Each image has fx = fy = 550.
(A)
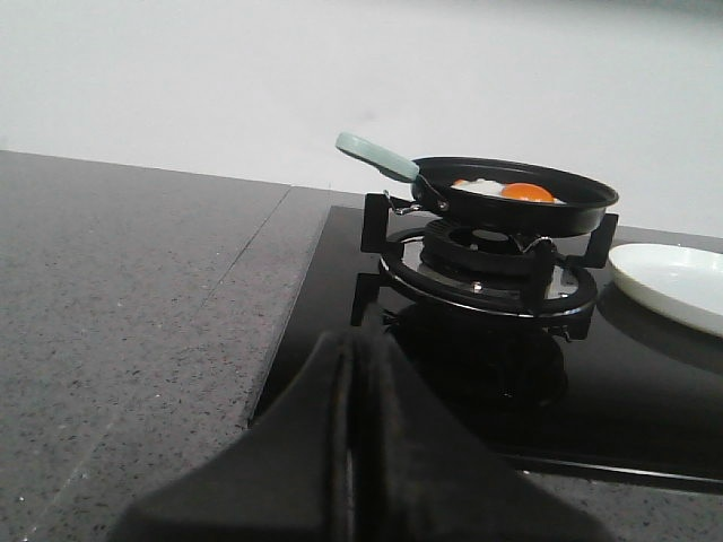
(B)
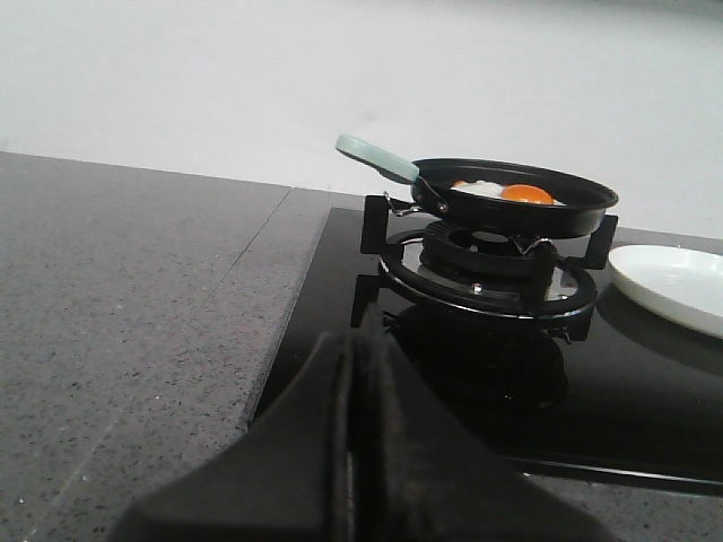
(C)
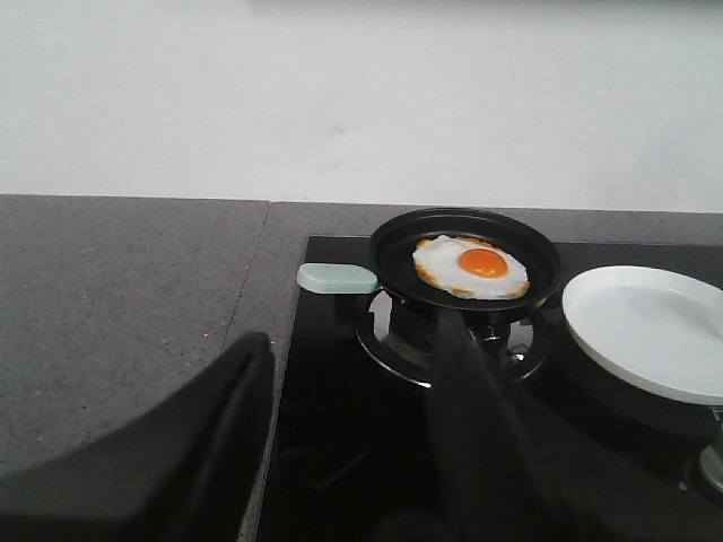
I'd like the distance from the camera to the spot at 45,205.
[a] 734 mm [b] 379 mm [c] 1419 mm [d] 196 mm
[a] 734 mm

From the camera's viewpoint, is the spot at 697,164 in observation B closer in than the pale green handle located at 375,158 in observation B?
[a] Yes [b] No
[b] No

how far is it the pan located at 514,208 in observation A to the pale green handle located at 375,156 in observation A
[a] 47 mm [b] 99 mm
[b] 99 mm

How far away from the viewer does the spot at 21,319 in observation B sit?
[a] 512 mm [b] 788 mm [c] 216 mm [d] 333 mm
[d] 333 mm

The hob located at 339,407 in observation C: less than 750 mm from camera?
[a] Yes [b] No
[a] Yes

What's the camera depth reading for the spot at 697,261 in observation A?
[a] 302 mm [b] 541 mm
[b] 541 mm

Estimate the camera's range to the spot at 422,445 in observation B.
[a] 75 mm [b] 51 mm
[a] 75 mm

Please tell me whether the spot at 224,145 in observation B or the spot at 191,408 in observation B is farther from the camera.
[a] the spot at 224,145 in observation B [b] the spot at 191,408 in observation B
[a] the spot at 224,145 in observation B

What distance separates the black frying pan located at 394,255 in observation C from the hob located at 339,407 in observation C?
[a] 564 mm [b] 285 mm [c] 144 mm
[c] 144 mm

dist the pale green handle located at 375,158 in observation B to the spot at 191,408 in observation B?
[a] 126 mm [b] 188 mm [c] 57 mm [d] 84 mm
[b] 188 mm

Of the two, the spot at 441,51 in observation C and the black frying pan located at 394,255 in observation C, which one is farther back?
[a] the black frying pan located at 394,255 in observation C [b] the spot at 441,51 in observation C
[b] the spot at 441,51 in observation C

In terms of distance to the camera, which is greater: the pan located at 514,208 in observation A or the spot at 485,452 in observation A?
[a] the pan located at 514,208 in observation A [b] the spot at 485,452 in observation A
[a] the pan located at 514,208 in observation A

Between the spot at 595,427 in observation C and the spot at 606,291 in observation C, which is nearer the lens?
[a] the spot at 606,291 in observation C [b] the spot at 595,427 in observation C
[b] the spot at 595,427 in observation C

